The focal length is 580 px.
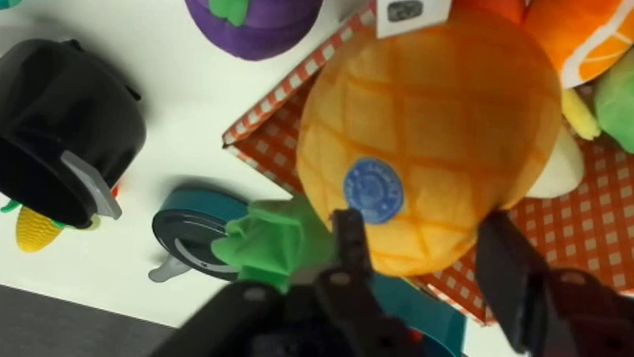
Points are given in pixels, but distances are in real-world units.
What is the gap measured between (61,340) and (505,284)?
1.493m

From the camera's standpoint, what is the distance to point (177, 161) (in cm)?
47.1

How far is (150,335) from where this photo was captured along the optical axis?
1.392m

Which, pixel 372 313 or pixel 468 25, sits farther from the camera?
pixel 468 25

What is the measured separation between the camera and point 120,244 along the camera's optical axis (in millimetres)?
630

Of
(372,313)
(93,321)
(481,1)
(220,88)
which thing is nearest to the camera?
(372,313)

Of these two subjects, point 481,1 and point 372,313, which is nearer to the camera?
point 372,313

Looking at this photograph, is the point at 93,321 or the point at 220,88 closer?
the point at 220,88

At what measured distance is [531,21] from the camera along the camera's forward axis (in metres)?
0.232

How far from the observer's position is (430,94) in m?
0.168

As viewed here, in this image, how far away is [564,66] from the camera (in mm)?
235

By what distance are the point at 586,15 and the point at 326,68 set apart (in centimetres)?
10.7

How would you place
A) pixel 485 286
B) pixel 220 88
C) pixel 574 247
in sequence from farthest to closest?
pixel 220 88 > pixel 574 247 > pixel 485 286

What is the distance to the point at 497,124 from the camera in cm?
16.7

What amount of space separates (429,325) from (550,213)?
13.3cm

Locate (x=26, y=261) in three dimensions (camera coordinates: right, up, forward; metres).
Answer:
(-0.382, -0.109, 0.759)

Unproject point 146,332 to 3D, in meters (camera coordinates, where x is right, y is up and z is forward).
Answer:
(-0.414, -0.373, 1.399)

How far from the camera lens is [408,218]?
0.556 ft

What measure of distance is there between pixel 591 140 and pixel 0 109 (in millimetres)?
336

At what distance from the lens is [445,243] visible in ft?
0.559

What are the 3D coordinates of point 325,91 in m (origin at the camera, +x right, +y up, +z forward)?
(0.003, 0.028, 0.187)

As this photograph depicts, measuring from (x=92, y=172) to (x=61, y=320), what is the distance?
127.0 cm

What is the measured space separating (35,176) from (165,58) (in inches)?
5.61
